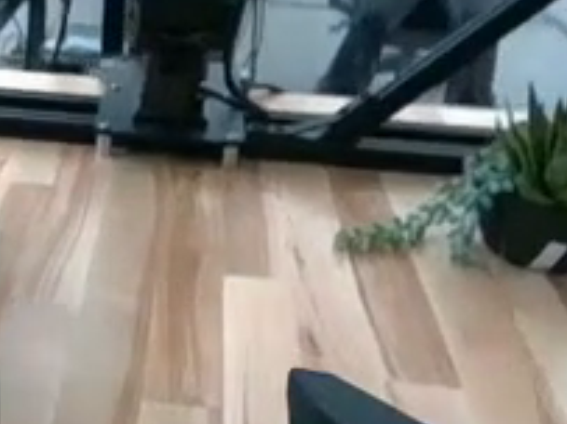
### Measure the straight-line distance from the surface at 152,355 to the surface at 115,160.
Approx. 28.9 centimetres.

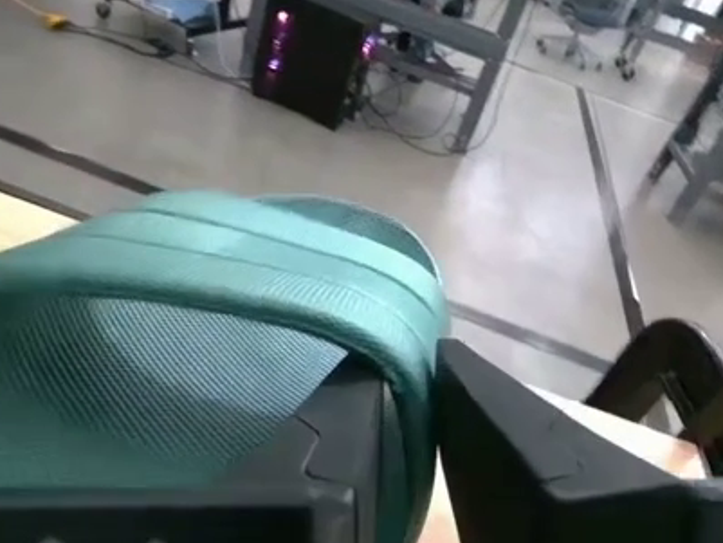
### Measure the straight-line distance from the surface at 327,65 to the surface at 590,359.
Approx. 158.1 centimetres.

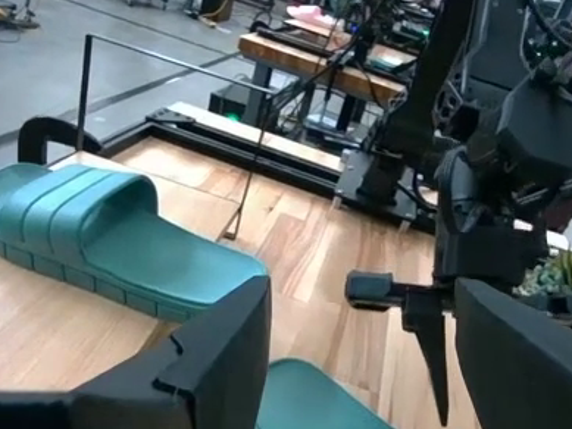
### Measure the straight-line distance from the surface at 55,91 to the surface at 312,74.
Approx. 211.0 centimetres.

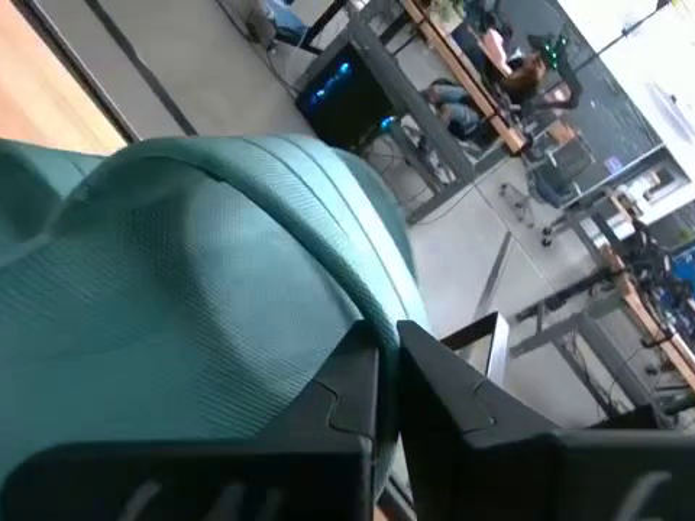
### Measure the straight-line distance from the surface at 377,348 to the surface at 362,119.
Approx. 265.7 centimetres.

